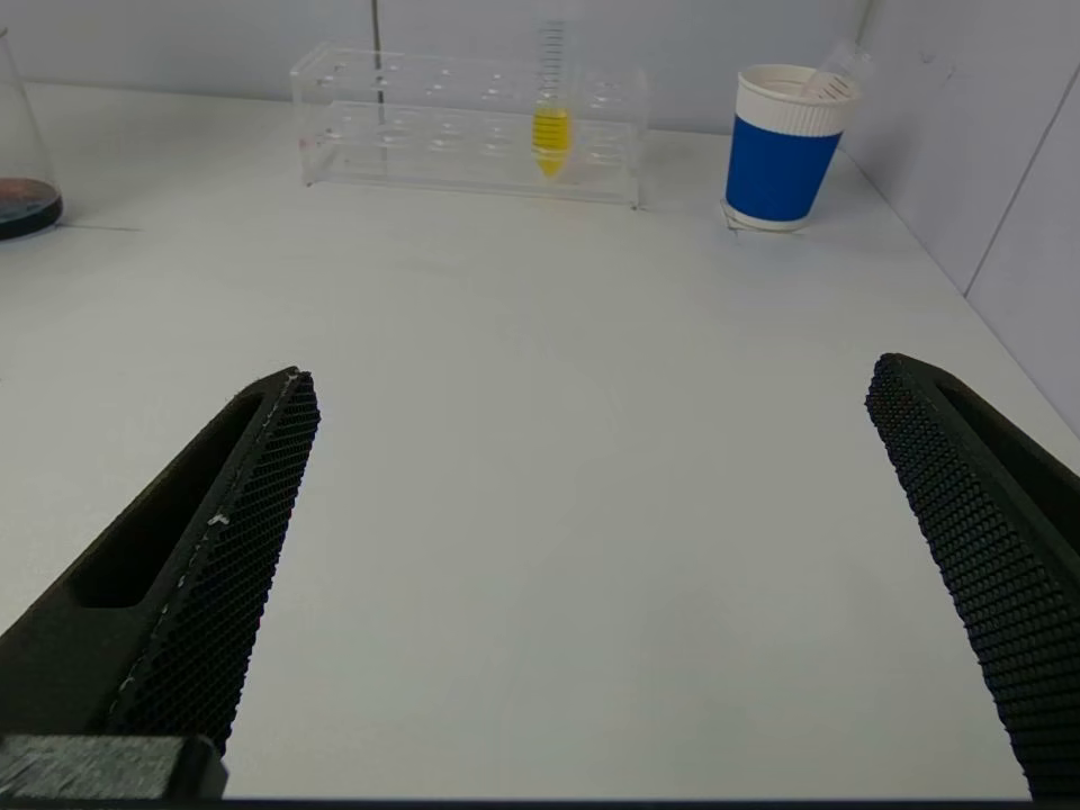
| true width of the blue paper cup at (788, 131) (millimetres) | 62 |
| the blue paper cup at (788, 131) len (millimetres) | 110 |
